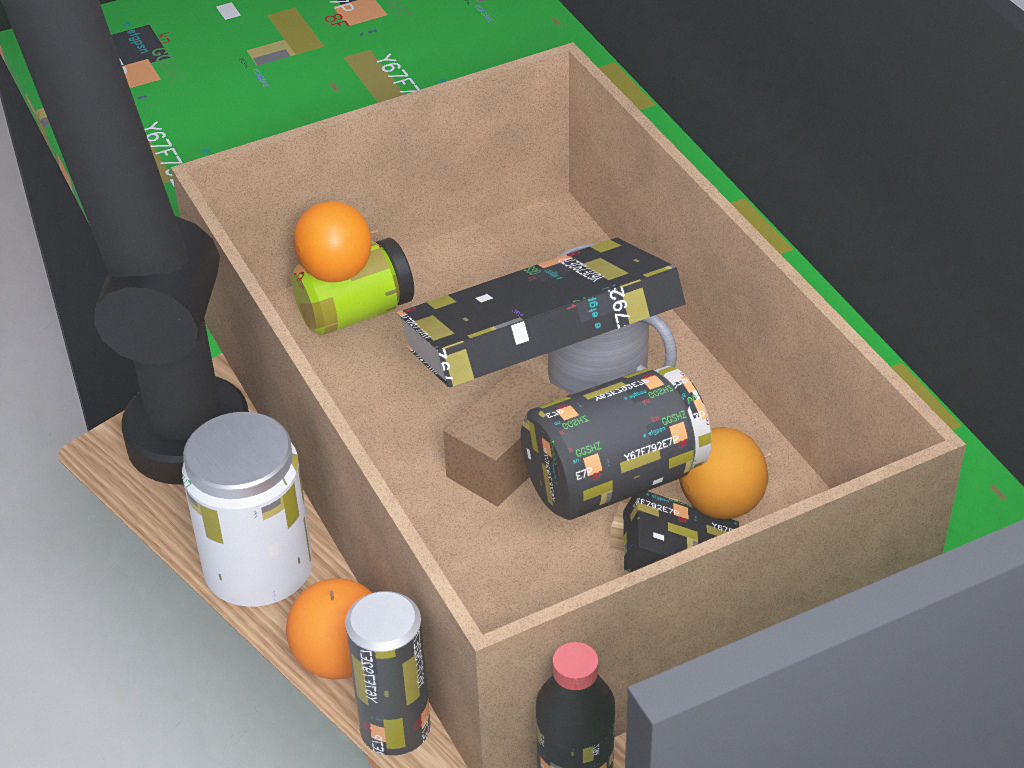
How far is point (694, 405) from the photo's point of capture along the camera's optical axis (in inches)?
53.99

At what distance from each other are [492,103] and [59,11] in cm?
53.7

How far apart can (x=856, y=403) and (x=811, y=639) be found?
729mm

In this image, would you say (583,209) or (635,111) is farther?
(583,209)

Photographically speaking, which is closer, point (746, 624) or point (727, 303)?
point (746, 624)

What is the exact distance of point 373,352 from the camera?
1669 mm

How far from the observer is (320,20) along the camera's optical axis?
207.5 centimetres

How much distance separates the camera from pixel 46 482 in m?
2.50

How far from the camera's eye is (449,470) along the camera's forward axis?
1.54 m

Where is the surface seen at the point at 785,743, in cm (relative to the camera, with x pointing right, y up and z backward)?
(11.5, -15.0, -76.7)

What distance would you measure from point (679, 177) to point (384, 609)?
0.52 meters

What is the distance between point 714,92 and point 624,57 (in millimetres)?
216

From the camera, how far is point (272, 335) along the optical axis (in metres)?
1.45

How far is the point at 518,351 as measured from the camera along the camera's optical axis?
4.610ft

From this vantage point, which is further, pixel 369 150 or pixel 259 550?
pixel 369 150

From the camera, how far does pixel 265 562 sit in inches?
55.97

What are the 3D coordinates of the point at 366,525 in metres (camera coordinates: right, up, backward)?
(-0.110, -0.107, -1.380)
